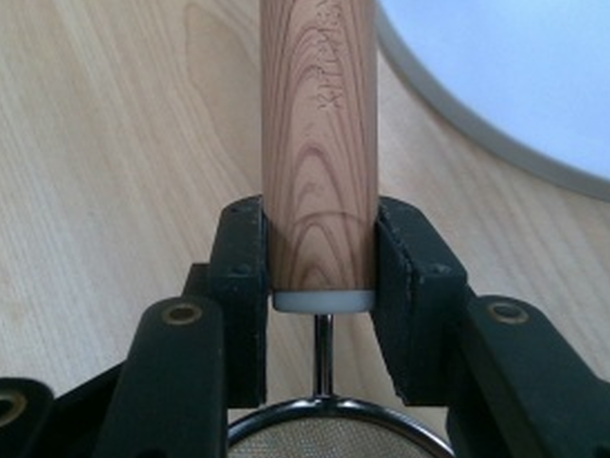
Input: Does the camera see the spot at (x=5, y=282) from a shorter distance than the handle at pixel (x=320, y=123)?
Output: No.
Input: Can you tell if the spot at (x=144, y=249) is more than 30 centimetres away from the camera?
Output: No.
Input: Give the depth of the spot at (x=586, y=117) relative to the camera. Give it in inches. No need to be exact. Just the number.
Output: 6
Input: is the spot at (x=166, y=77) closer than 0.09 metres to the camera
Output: No.
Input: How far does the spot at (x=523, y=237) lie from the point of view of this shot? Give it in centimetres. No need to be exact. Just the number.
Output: 15
